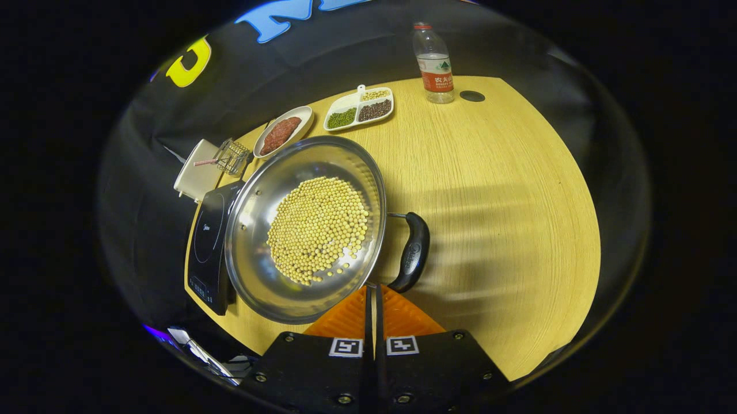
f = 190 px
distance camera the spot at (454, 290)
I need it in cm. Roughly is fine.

17

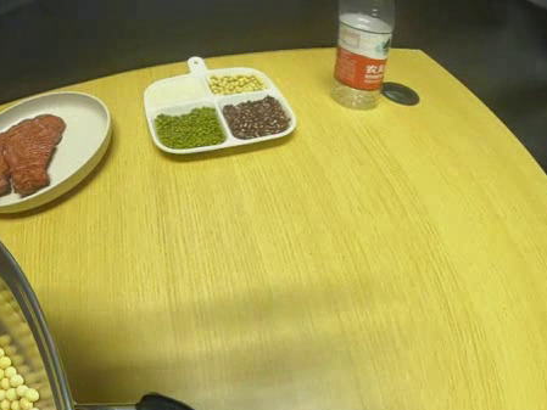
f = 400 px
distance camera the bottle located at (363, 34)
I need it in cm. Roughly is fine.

38

